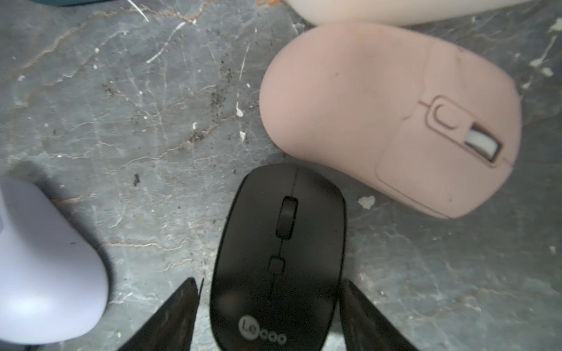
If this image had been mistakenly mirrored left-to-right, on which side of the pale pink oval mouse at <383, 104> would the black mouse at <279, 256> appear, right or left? right
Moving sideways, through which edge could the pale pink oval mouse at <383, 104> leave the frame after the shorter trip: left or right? right
